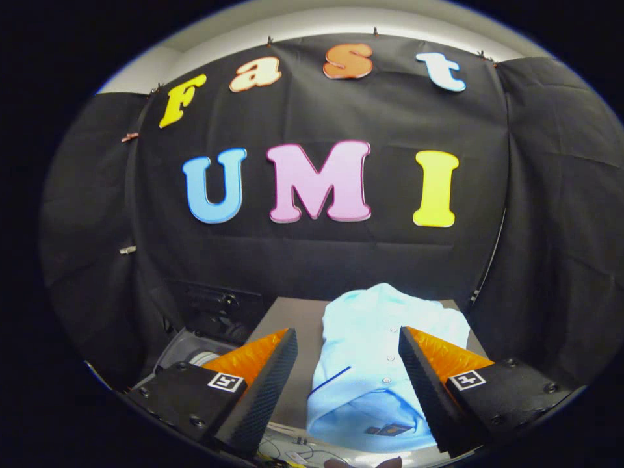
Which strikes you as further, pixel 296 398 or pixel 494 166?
pixel 494 166

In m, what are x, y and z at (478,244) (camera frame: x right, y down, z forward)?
(0.647, 0.043, 0.654)

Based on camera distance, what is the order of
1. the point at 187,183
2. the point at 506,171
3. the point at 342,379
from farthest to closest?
the point at 187,183 → the point at 506,171 → the point at 342,379

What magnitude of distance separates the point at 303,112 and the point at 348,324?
0.763 m

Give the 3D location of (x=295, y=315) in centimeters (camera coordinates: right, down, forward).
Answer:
(-3.7, 17.9, 38.5)

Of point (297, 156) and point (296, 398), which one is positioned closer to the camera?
point (296, 398)

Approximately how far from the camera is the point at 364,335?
246mm

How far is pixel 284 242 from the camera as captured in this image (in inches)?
30.87

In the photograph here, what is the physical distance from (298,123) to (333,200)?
14.04 inches

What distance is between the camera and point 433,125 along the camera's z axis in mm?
579

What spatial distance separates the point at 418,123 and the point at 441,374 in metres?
0.809

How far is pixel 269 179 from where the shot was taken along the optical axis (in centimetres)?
74.2

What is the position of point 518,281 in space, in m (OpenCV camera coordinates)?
(0.780, 0.205, 0.510)

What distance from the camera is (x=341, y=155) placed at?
677 millimetres

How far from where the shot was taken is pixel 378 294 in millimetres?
335

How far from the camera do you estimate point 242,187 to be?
765 mm

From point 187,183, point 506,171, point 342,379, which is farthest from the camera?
point 187,183

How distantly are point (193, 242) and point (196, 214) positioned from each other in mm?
147

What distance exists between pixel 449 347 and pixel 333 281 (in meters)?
0.709

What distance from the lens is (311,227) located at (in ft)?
2.479

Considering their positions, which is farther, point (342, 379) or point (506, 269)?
point (506, 269)

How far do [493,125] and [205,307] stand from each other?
1.249 m

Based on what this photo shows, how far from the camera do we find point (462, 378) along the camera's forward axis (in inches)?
1.94
